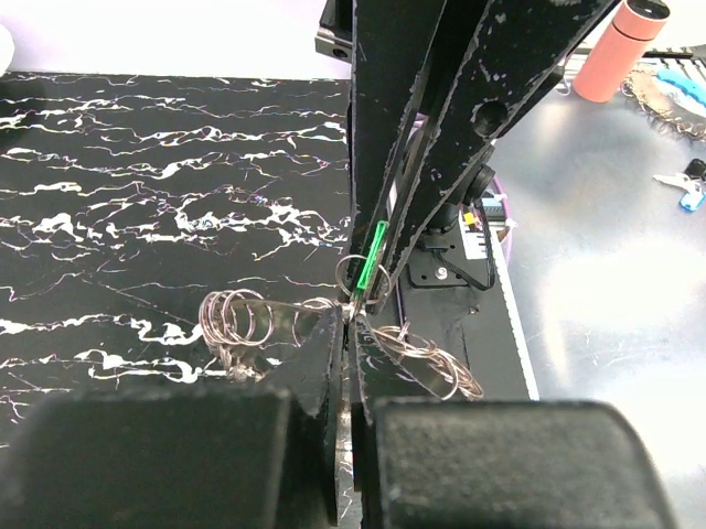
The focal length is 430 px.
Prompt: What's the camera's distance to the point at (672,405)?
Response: 44.6 centimeters.

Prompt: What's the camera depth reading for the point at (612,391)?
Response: 44.8 centimeters.

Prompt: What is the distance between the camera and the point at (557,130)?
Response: 63.5 centimeters.

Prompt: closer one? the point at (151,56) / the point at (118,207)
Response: The point at (118,207).

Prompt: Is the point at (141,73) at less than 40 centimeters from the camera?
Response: No.

